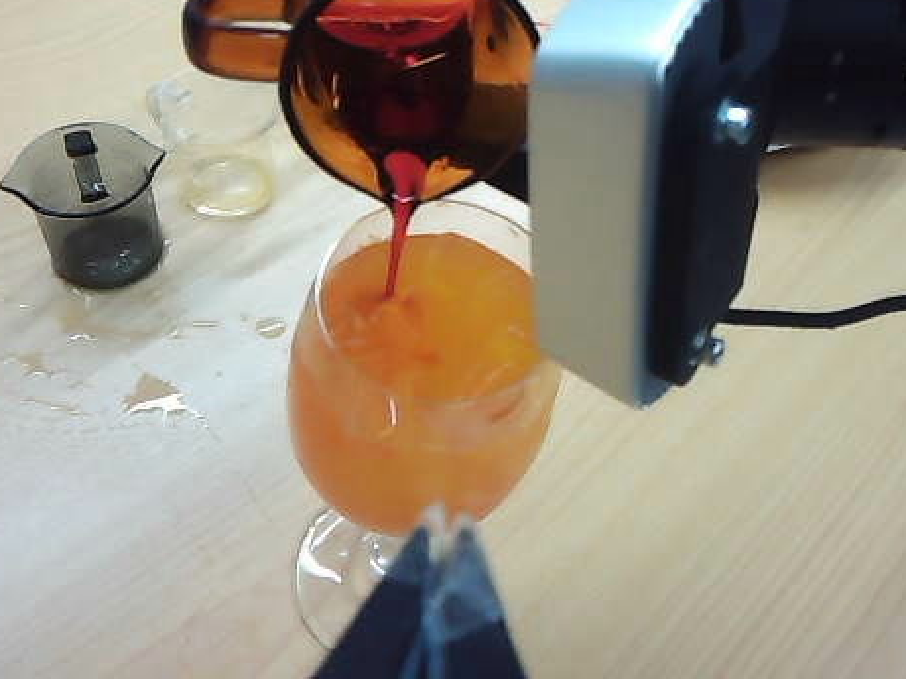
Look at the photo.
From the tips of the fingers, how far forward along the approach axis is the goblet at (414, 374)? 10.9 cm
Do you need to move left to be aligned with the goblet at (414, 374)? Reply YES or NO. YES
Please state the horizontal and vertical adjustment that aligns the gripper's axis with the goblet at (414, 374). left 1.9 cm and down 6.4 cm
